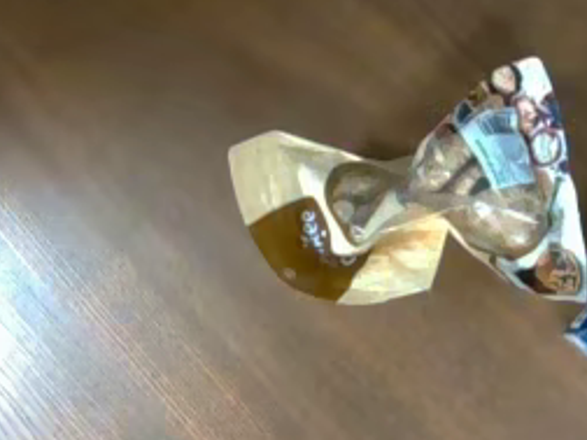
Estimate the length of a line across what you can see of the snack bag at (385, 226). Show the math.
True size ≈ 17.9 cm
Opposite edges: (269, 260), (569, 175)
Apparent size = √((569 − 269)² + (260 − 175)²) = 312 px
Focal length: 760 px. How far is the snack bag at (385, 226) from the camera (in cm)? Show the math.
Distance = focal length × true size / apparent size = 760 × 17.9 / 312 = 43.6 cm
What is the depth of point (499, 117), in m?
0.44
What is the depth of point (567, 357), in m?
0.45
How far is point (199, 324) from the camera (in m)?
0.48
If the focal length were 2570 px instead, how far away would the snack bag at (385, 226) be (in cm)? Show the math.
Distance = focal length × true size / apparent size = 2570 × 17.9 / 312 = 147.4 cm
